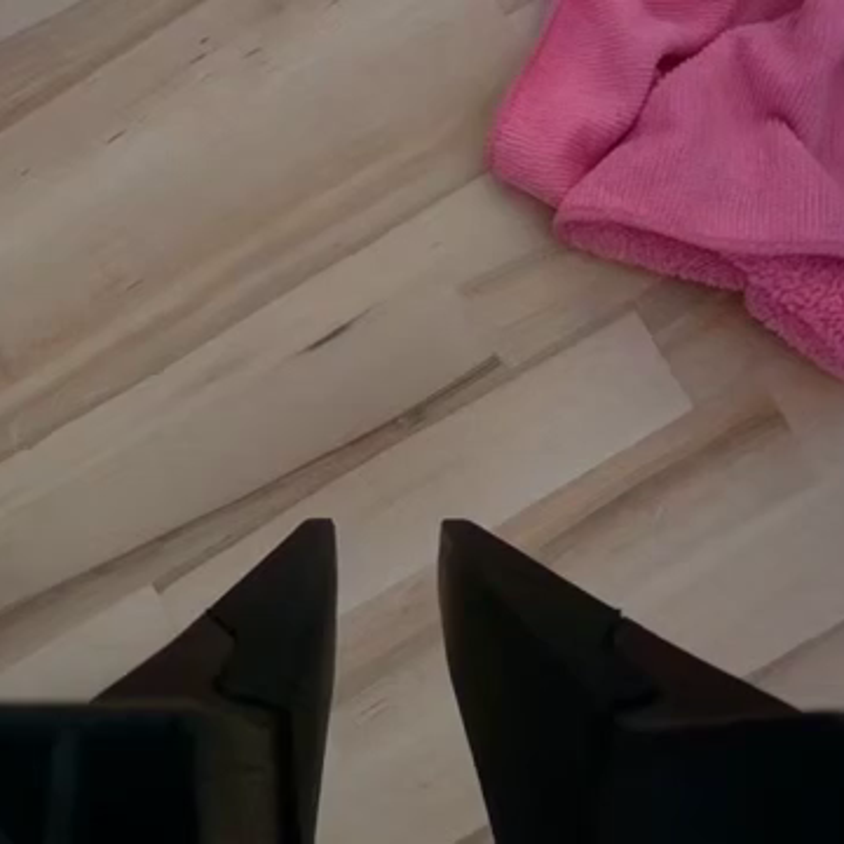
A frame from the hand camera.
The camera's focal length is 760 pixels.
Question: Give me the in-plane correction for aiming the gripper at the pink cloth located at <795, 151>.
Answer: right 14.4 centimeters, up 5.7 centimeters

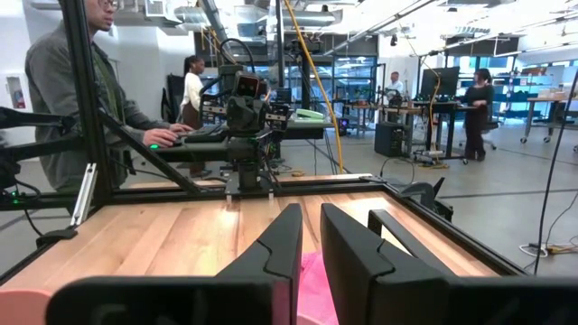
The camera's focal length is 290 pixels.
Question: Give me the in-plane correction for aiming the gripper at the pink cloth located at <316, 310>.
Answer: right 2.4 centimeters, down 23.6 centimeters

